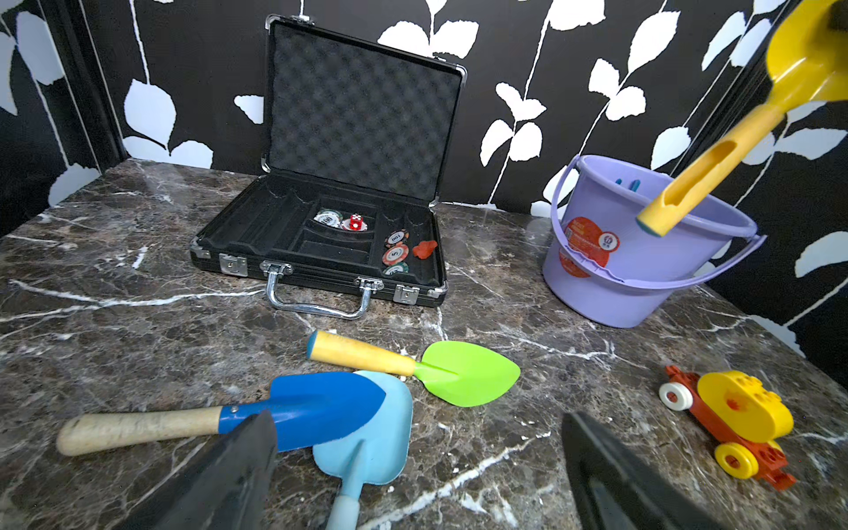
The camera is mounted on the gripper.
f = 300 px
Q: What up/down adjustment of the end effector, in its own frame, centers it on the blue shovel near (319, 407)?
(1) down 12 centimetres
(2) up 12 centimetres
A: (1) down 12 centimetres
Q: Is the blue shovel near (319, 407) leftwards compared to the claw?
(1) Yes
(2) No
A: (1) Yes
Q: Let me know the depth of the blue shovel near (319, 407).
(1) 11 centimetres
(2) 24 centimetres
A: (2) 24 centimetres
